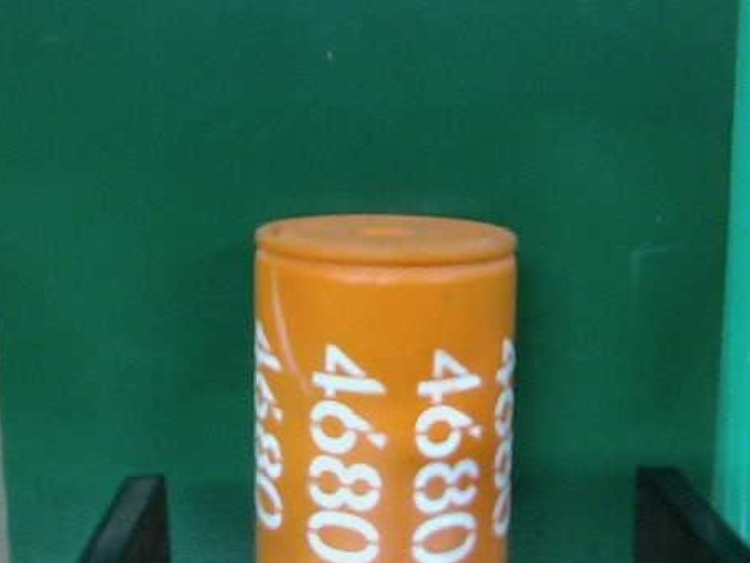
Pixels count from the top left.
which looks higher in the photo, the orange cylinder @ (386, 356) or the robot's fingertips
the orange cylinder @ (386, 356)
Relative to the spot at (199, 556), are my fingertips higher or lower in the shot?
higher
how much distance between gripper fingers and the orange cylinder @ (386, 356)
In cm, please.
5.0
